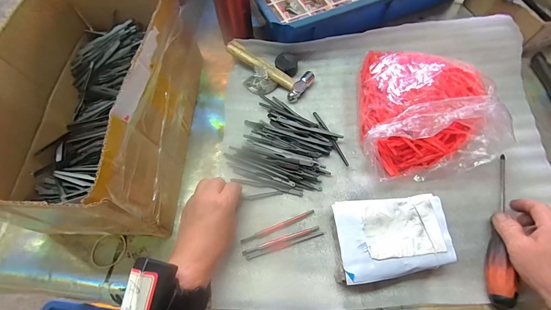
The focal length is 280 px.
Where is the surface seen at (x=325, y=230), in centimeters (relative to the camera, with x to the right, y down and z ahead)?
(6.7, 10.0, 36.6)

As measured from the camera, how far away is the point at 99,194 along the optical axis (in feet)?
0.800

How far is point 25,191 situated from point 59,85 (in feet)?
0.533

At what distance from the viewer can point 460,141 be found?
382 millimetres

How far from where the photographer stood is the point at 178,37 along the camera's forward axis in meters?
0.397

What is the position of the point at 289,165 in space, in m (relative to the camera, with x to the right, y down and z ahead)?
(0.019, 0.014, 0.388)

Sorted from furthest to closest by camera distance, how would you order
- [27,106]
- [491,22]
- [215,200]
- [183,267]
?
[491,22], [27,106], [215,200], [183,267]

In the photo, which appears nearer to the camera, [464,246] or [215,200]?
[215,200]

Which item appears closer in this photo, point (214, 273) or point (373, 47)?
point (214, 273)

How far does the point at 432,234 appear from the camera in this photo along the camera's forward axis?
325mm

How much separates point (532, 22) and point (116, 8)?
656mm

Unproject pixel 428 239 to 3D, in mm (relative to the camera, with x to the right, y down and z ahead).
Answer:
(179, 99, 322)

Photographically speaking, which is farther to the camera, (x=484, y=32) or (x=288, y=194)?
(x=484, y=32)

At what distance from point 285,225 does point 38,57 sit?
40.3 cm

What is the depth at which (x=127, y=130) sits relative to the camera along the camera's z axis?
29.2 cm

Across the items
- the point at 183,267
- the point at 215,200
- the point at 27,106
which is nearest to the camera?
the point at 183,267

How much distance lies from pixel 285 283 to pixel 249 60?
0.345 m

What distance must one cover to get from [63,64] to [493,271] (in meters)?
0.644

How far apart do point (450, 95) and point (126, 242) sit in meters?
0.481

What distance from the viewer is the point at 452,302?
32.9cm

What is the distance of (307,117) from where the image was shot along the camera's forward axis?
0.439 m

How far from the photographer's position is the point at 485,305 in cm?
32.8

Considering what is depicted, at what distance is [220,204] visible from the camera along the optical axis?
314mm
